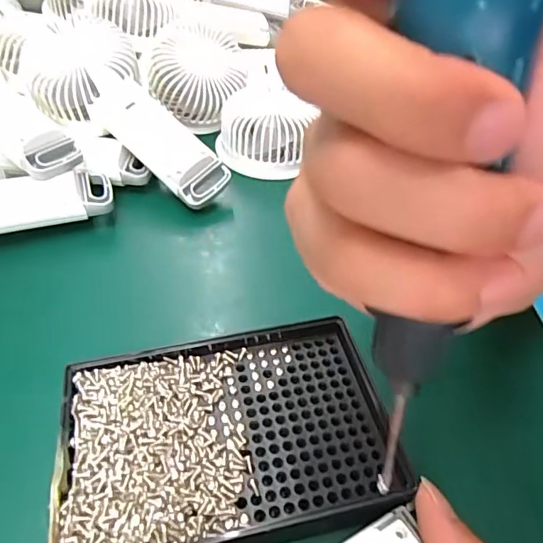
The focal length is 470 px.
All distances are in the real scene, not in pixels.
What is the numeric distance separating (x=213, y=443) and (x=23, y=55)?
0.338 metres

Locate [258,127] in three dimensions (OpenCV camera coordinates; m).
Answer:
(-0.010, -0.108, 0.353)

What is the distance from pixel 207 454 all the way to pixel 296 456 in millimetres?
38

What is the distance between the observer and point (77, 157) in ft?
1.008

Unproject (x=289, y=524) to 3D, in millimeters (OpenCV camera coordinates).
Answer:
(7, 98, 185)

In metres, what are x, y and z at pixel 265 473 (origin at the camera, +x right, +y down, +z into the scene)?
(-0.003, 0.084, 0.198)

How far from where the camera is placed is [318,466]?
0.202 meters

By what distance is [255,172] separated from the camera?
359 mm

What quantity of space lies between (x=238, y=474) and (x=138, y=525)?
4.3cm

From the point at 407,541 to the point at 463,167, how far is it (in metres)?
0.143

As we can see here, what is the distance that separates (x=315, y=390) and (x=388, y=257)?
135 millimetres

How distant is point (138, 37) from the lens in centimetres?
39.0

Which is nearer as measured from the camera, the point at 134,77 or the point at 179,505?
the point at 179,505

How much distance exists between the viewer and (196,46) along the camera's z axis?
37.2cm

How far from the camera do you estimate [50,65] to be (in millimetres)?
358

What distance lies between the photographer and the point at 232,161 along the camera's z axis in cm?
36.6

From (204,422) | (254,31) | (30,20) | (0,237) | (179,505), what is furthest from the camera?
(30,20)

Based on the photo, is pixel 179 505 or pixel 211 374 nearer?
pixel 179 505

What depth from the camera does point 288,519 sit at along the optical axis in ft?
0.612

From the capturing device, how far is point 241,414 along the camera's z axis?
0.708 ft

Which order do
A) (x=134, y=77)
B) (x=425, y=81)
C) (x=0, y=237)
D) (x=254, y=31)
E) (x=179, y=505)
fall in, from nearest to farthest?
(x=425, y=81) → (x=179, y=505) → (x=0, y=237) → (x=134, y=77) → (x=254, y=31)

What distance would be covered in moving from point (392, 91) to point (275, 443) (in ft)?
0.536

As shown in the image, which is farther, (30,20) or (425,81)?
(30,20)
